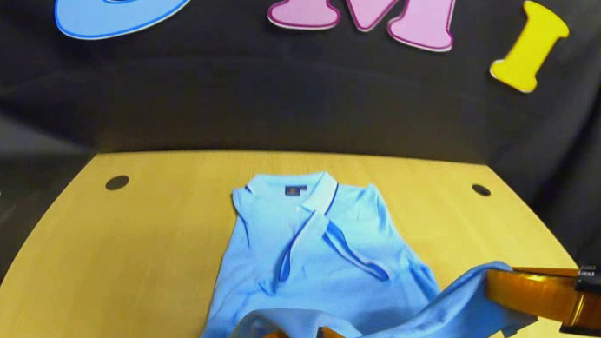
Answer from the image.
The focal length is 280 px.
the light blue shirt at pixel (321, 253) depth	363 mm
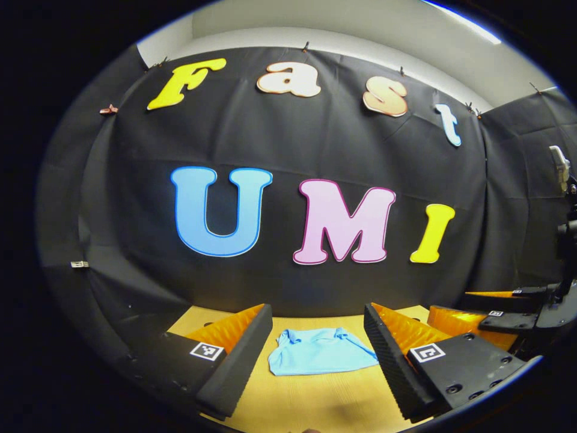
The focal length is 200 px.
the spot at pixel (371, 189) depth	595 mm
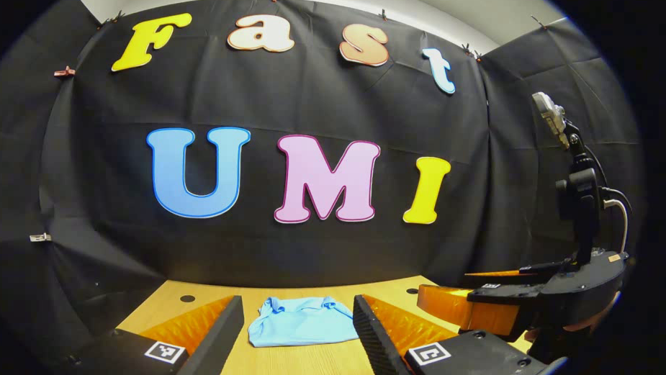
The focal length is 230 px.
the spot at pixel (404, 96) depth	781 mm
